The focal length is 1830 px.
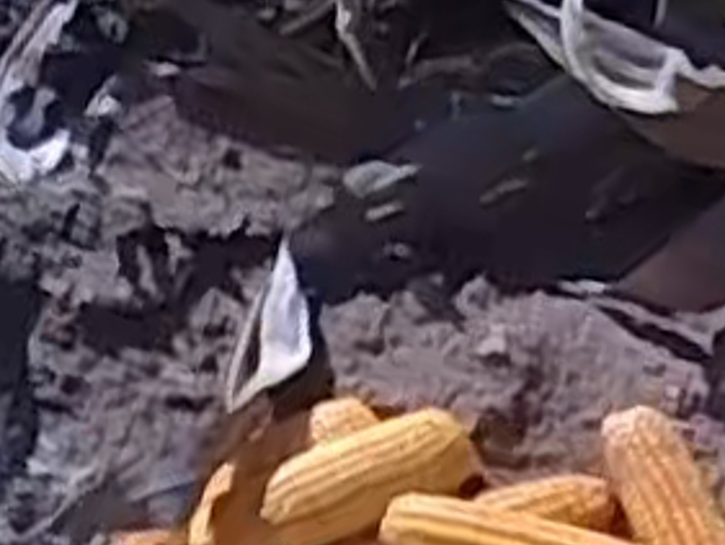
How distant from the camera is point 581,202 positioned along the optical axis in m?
1.18

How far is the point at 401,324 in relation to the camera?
1111 mm

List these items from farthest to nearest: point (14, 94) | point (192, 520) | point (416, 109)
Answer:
1. point (14, 94)
2. point (416, 109)
3. point (192, 520)

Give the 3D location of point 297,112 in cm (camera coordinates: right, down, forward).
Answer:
(-4.2, -10.4, 119.0)

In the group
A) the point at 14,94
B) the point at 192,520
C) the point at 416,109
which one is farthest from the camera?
the point at 14,94

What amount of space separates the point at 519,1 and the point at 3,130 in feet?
1.35

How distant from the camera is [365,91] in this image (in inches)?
47.99

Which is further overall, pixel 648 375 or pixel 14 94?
pixel 14 94

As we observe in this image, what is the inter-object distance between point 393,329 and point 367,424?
0.271 feet

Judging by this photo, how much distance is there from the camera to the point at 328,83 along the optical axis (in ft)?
3.94

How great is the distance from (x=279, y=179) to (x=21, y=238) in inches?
7.34

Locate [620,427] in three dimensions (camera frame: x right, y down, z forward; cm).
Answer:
(14.1, 8.5, 100.5)

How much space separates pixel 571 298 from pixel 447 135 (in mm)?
135

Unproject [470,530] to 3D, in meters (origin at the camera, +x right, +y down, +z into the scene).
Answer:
(0.057, 0.136, 0.968)

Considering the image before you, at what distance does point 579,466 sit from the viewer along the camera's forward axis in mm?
1038

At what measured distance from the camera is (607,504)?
1009 mm

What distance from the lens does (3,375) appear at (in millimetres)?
1170

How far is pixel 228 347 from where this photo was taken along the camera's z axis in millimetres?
1145

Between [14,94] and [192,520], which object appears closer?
[192,520]

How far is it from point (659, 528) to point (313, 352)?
0.25m

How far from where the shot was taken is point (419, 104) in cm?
120.3

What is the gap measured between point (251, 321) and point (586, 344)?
210mm
